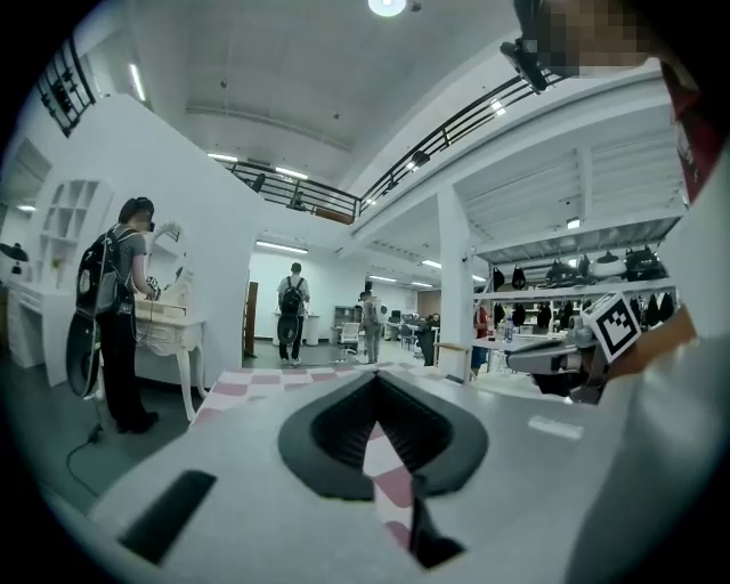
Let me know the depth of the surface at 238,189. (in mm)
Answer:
1388 mm
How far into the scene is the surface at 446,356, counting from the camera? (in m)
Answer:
1.43 m
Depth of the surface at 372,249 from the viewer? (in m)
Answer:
3.98 m
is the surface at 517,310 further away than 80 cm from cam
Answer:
Yes
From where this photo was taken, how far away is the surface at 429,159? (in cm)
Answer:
252 cm
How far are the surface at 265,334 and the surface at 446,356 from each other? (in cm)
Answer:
393 cm
